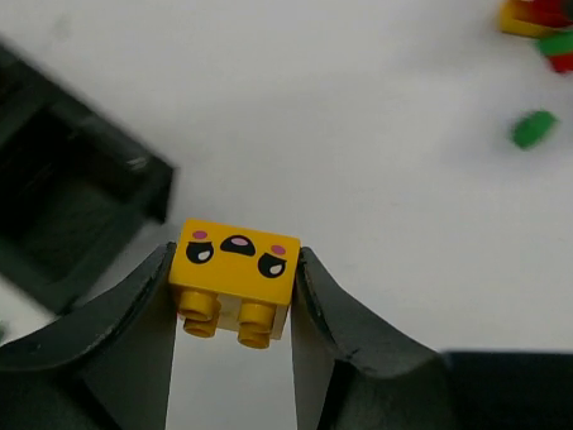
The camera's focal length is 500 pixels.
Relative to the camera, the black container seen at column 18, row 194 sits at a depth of 32.0 cm.
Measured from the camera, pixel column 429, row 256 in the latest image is 46.9 cm away.
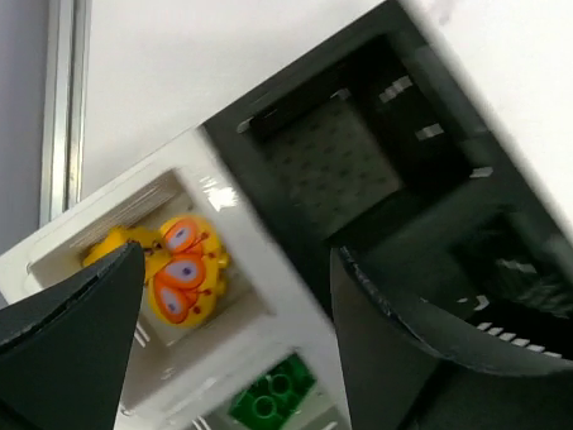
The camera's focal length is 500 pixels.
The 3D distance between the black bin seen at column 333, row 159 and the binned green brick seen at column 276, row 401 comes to 15.0 cm.
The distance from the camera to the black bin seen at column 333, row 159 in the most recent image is 31.7 cm.
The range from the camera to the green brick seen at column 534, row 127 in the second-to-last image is 50.6 cm.
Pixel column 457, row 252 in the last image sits 31.3 cm from the camera.
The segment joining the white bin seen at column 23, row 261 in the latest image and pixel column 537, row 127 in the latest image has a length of 33.3 cm.
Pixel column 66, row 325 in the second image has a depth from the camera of 9.1 cm.
